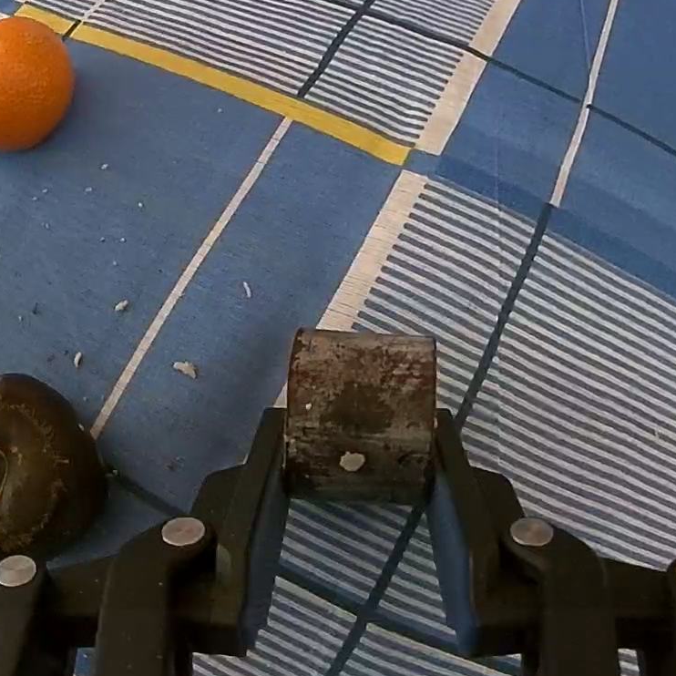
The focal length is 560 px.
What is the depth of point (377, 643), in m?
0.106
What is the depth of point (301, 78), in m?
0.163
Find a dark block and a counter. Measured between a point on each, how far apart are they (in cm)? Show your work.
Dark block: at (363, 424), depth ≈ 9.9 cm
Counter: at (641, 187), depth ≈ 15.3 cm
Gap in the image plane ≈ 10.1 cm
Depth gap = 15.3 - 9.9 = 5.4 cm
Distance = √(gap in the image plane² + depth gap²) = √(10.1² + 5.4²) = 11.5 cm
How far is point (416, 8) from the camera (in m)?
0.176
